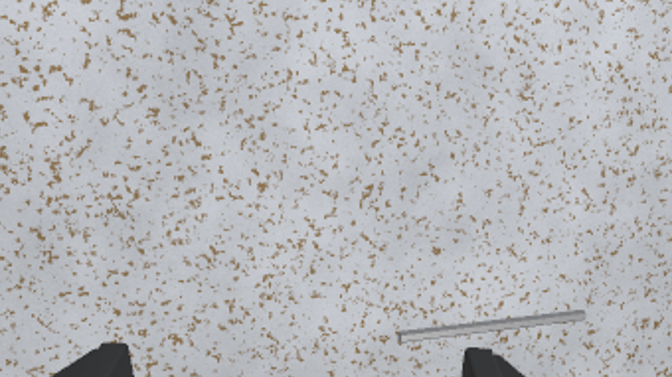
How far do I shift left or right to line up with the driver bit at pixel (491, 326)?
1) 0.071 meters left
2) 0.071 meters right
2
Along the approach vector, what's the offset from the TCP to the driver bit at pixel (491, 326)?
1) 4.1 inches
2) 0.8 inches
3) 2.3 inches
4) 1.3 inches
1
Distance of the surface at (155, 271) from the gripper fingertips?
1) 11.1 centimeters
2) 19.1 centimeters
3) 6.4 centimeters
1
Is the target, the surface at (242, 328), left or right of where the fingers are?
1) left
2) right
1
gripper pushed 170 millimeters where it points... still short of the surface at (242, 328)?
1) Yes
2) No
2
